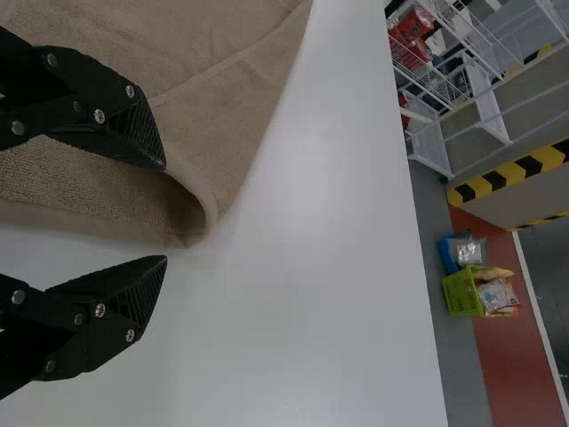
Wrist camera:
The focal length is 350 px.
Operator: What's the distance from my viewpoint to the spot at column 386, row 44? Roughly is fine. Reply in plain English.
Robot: 0.7m.
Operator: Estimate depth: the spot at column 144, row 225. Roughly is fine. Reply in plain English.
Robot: 0.3m or so.
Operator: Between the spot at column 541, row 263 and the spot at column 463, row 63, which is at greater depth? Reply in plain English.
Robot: That's the spot at column 541, row 263.
